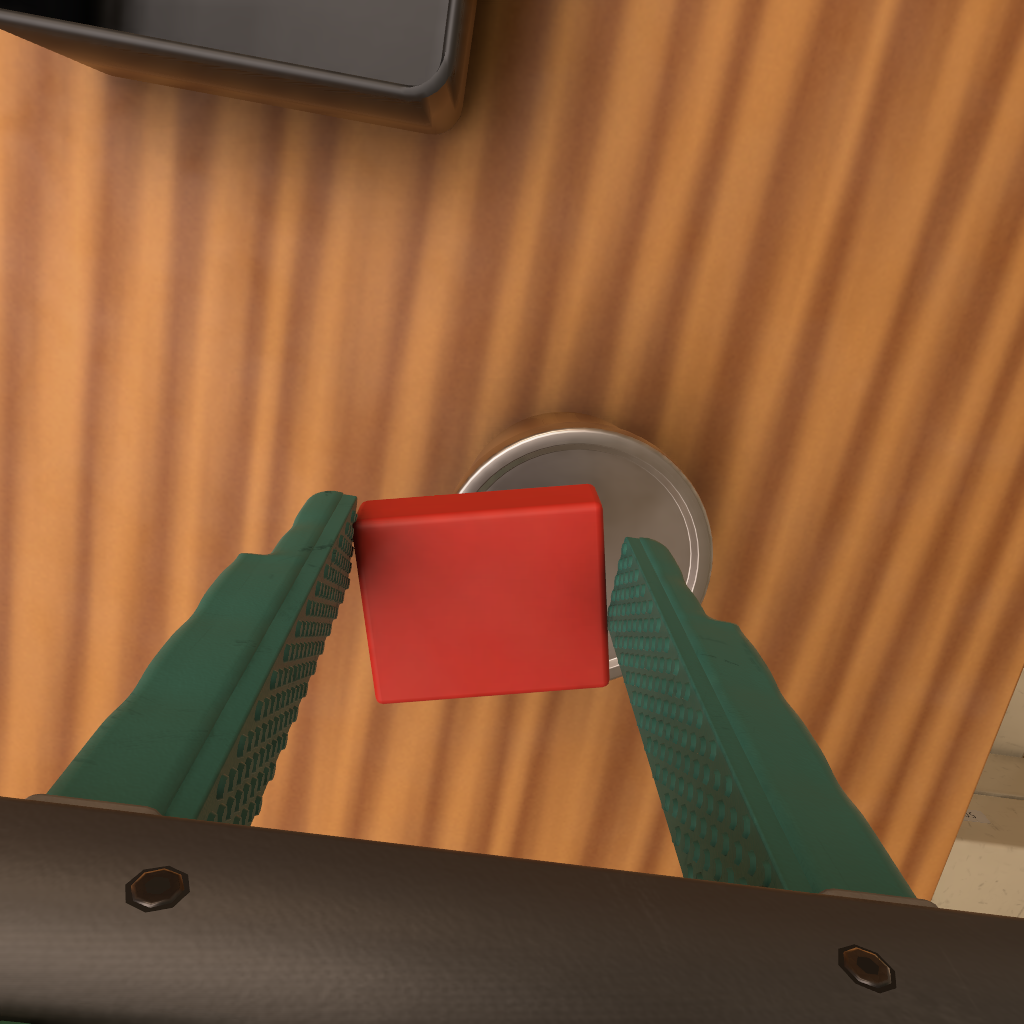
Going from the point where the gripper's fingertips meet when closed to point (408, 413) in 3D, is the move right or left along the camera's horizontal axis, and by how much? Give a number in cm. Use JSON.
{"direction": "left", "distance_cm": 3.1}

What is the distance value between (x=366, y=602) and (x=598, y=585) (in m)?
0.057

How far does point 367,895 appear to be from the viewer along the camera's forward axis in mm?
69

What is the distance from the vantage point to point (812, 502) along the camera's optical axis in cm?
32.2

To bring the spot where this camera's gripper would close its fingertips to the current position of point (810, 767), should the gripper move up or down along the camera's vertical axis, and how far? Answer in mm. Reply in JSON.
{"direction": "down", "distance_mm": 24}

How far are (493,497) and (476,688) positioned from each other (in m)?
0.049

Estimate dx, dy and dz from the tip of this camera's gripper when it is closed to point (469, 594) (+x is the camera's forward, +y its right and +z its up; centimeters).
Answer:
(-0.4, -0.4, -0.8)

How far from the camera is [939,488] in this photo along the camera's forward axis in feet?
1.055

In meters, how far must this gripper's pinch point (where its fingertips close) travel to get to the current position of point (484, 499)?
0.015

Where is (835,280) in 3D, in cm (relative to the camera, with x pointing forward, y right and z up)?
(29.6, 11.4, 8.2)

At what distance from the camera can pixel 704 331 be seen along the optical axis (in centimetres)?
30.0

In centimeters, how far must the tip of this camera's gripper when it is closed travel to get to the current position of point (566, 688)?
3.9

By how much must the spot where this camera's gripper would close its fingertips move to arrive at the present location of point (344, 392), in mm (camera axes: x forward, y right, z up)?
(96, -54, 55)

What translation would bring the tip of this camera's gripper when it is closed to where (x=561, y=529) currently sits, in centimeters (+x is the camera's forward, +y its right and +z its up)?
(-0.9, 1.8, 0.8)

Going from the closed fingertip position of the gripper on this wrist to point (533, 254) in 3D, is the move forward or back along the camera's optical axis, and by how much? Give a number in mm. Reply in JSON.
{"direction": "forward", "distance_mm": 83}

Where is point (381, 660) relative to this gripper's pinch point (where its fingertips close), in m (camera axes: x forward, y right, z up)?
(0.001, -0.026, -0.025)

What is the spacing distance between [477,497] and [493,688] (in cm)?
4.9

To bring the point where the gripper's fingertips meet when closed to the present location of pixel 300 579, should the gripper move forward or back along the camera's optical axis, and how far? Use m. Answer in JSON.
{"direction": "back", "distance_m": 0.057}

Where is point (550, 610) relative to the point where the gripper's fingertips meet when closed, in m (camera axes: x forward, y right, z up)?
(-0.002, 0.016, -0.012)

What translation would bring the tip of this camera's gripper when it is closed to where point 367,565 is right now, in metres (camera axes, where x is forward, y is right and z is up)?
(-0.007, -0.028, -0.001)
